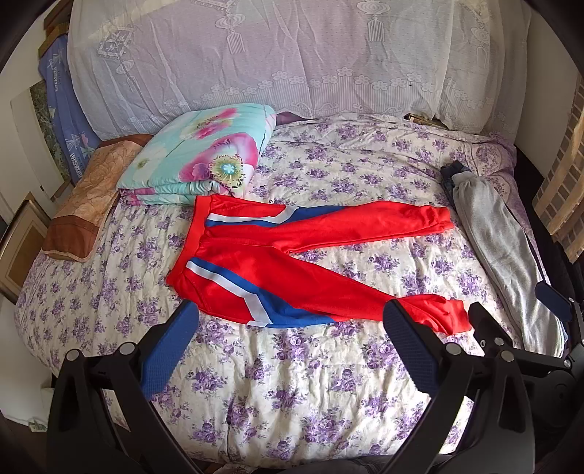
pixel (465, 225) vs pixel (348, 144) nearer camera:
pixel (465, 225)
pixel (334, 100) depth value:
0.663 metres
larger camera distance pixel (333, 50) or pixel (109, 274):
pixel (333, 50)
pixel (332, 133) depth estimate:
0.690 metres
